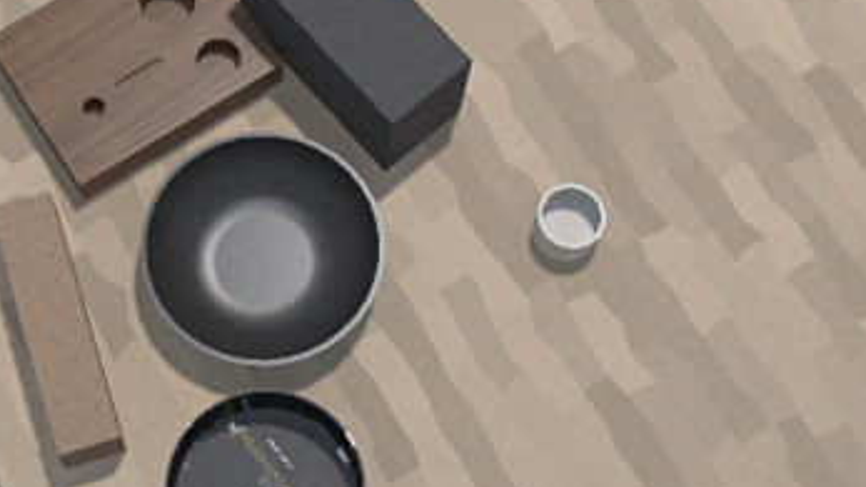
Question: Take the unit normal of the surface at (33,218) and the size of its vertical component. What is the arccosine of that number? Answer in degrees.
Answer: 0

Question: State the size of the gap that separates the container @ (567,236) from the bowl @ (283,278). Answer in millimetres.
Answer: 92

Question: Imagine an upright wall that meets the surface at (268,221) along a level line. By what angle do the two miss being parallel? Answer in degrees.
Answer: 90

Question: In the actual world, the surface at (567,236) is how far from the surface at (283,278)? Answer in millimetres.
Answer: 172

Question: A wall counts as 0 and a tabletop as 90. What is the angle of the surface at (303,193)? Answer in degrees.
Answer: 58

